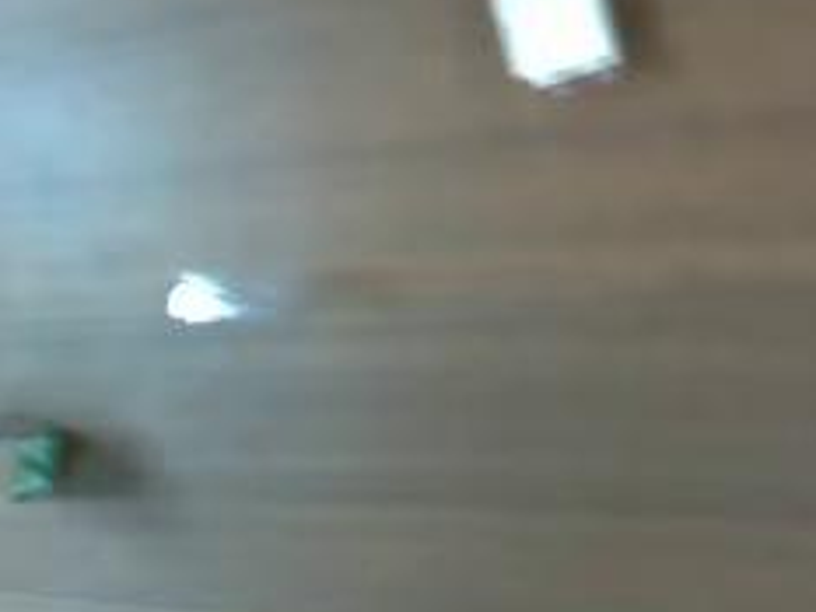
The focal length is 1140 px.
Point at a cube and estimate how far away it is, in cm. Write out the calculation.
Pixel: (551, 8)
Opposite edges: (502, 47), (609, 15)
Apparent size = sqrt((609 - 502)**2 + (47 - 15)**2) = 112 px
True size ~ 3.6 cm
Depth = focal length * true size / apparent size = 1140 * 3.6 / 112 = 36.6 cm
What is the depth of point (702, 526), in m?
0.40
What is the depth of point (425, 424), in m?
0.43
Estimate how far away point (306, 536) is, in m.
0.45
